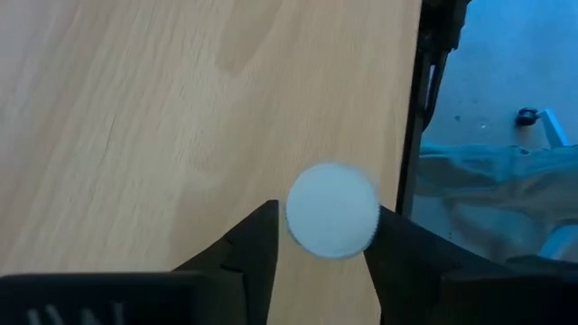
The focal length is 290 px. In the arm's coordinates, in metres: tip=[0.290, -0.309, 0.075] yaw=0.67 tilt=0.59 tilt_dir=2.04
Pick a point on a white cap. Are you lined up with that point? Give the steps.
White cap: at (331, 209)
Going straight down, the gripper lands at: (318, 216)
Gap right in the image ≈ -0.001 m
Gap up in the image ≈ 0.000 m
Image right, in the arm's axes = (cos(yaw), sin(yaw)) = (cos(0.67), sin(0.67)) = (0.784, 0.621)
Image up, in the arm's axes = (-sin(yaw), cos(yaw)) = (-0.621, 0.784)
Move = gap right * image right + gap up * image up = -0.001 * (0.784, 0.621) + 0.000 * (-0.621, 0.784) = (-0.001, -0.001) m
Target = tip + move = (0.290, -0.309) + (-0.001, -0.001) = (0.289, -0.310) m
Length of the move = sqrt((-0.001)^2 + (-0.001)^2) = 0.001 m
Lined up (within 0.02 m)? 0.001 < 0.02, so yes
